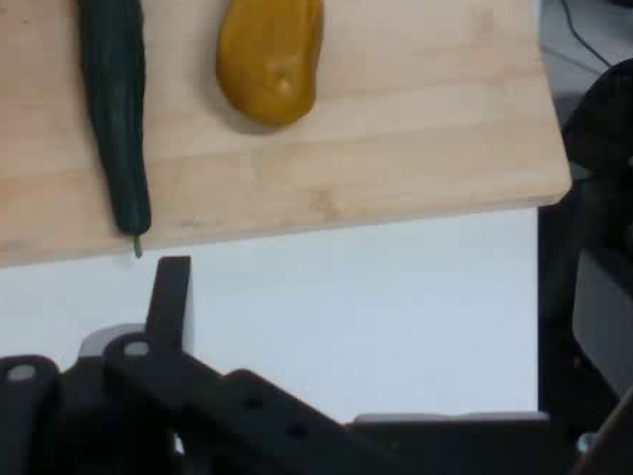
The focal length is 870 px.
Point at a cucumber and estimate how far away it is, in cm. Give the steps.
Location: (107, 20)
Endpoints: (78, 46), (144, 37)
Span in pixels = √((144 − 78)² + (46 − 37)²) = 67 px
Real span ≈ 3.6 cm
Depth = focal length × real span ÷ span in pixels = 870 × 3.6 ÷ 67 = 46.7 cm
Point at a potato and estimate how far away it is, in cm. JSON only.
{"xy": [273, 38], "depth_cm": 45.3}
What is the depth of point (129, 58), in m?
0.468
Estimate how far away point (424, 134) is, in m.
0.473
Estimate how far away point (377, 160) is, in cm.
46.8
